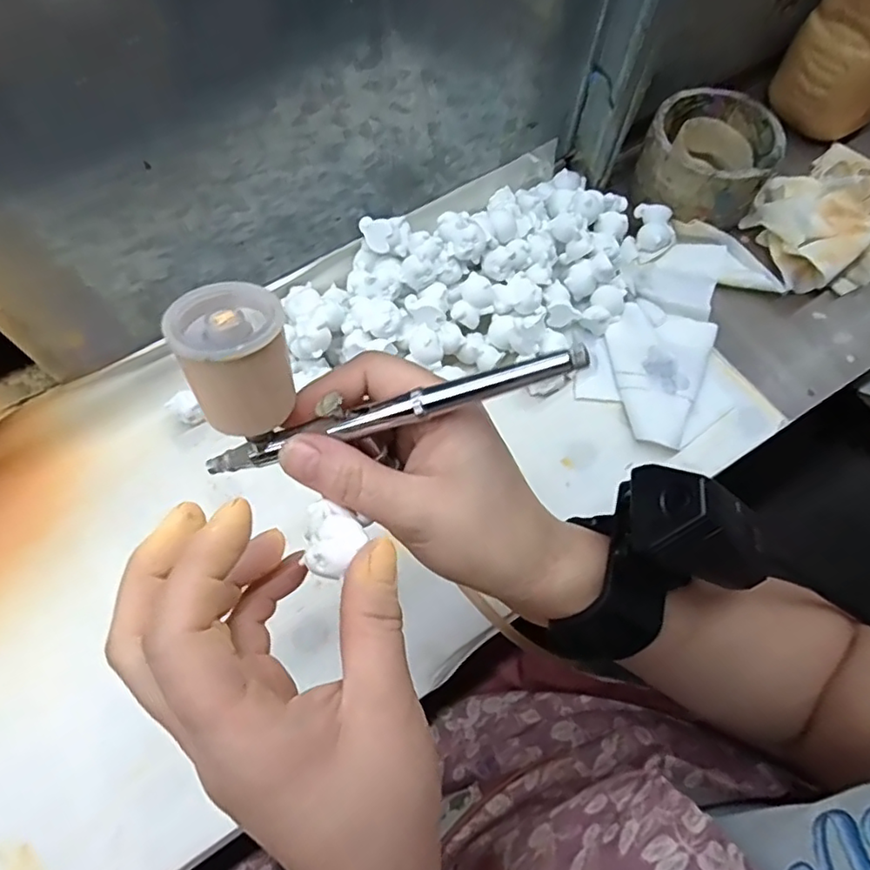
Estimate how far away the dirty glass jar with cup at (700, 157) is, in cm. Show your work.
Edge pixels: (743, 93), (683, 221)
True span ~ 10.0 cm
Apparent span = sqrt((743 - 683)**2 + (221 - 93)**2) = 141 px
Focal length ~ 590 px
Distance = focal length * true span / apparent span = 590 * 10.0 / 141 = 41.8 cm
